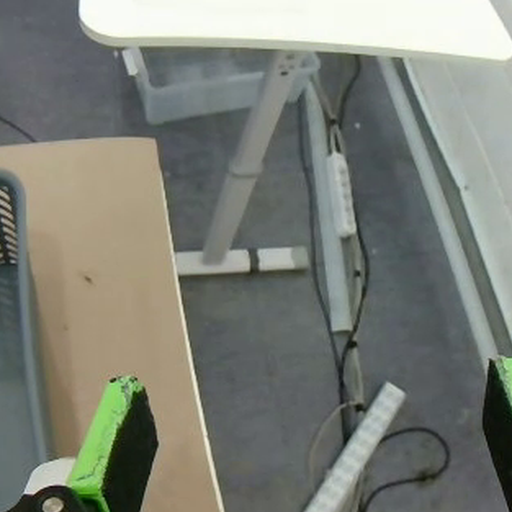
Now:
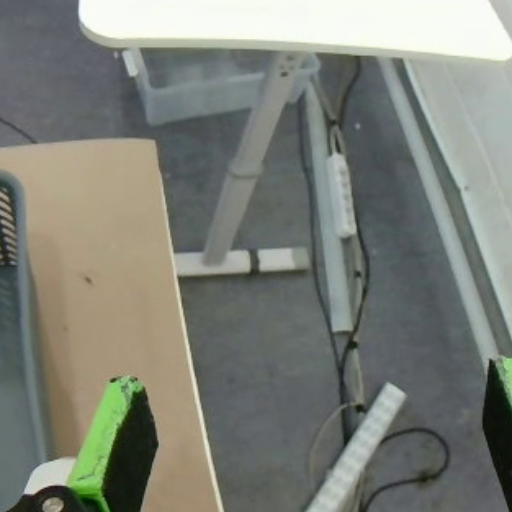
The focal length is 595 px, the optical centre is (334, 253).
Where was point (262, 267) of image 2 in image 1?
[262, 266]
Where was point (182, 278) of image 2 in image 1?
[182, 277]
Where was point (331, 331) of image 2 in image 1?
[330, 330]
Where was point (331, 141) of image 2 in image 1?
[330, 140]
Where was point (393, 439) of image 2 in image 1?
[392, 438]
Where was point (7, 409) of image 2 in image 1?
[7, 409]
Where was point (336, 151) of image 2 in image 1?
[335, 150]
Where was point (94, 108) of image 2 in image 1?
[93, 107]
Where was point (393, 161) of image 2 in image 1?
[393, 160]
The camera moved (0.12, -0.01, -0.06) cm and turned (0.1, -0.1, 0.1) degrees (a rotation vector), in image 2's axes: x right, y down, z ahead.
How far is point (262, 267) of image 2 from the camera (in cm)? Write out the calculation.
Match in image 1: (262, 266)
Lens distortion: small
Corrected for the turn = (262, 266) rotated by (-0.1, 0.1, -0.1) degrees = (263, 267)
Parallax in x = 263 - 262 = 1 px, too small to triangulate
Estimated depth ≈ 150.6 cm
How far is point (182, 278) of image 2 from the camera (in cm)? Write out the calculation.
Match in image 1: (182, 277)
Lens distortion: small
Corrected for the turn = (182, 277) rotated by (-0.1, 0.1, -0.1) degrees = (183, 278)
Parallax in x = 183 - 182 = 1 px, too small to triangulate
Estimated depth ≈ 144.6 cm
